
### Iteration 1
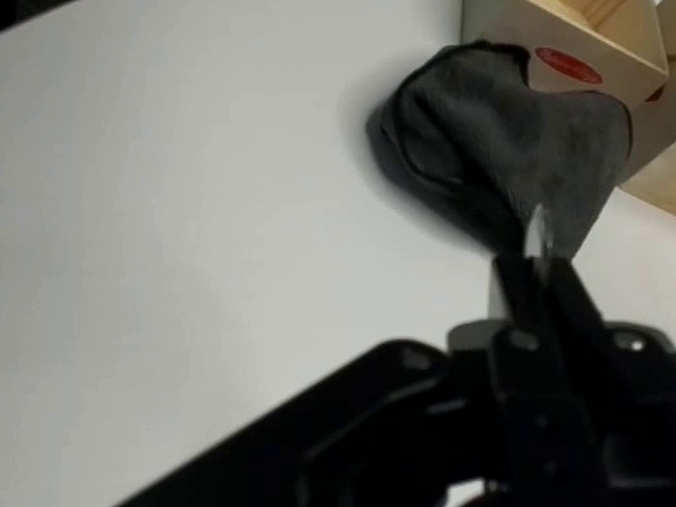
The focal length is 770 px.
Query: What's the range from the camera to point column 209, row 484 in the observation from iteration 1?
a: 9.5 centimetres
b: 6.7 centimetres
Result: a
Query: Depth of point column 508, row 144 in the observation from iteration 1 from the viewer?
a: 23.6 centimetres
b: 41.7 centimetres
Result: b

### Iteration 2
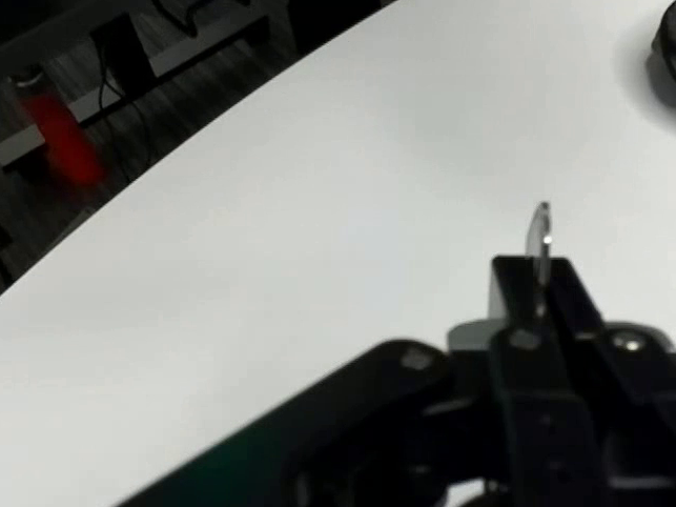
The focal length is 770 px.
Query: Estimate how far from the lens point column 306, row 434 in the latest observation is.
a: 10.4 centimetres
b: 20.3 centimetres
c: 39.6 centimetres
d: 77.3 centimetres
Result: a

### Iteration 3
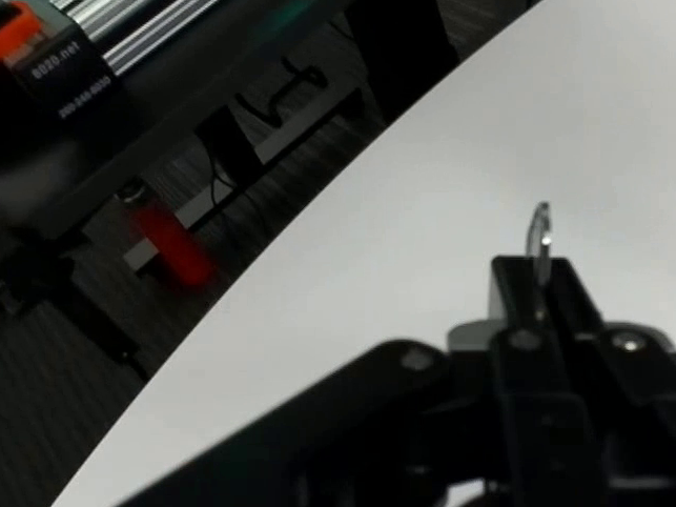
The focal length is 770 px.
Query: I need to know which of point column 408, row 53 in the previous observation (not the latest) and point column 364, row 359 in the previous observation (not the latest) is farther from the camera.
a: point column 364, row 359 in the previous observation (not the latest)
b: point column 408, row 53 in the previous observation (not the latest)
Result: b
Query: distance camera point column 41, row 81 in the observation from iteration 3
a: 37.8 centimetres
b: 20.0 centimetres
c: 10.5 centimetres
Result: a
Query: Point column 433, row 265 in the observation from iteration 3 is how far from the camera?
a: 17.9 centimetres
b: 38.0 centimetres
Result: b
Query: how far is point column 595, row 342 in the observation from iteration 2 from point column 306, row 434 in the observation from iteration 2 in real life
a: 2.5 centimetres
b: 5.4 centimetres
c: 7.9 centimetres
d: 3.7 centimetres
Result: b
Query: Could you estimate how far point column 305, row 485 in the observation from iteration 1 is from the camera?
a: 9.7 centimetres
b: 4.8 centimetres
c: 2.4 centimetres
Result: a
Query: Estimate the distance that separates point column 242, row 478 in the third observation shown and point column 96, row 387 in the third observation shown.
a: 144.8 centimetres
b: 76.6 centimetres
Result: a
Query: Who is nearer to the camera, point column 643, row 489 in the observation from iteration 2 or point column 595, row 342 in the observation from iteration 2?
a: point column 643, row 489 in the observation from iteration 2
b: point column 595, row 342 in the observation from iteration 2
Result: a
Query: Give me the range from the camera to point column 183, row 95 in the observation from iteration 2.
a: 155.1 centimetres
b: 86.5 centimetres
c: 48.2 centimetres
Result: a
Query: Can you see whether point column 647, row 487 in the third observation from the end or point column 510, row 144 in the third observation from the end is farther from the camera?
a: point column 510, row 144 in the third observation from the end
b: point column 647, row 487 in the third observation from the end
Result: a
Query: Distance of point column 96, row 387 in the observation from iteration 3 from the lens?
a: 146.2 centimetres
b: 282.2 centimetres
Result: a
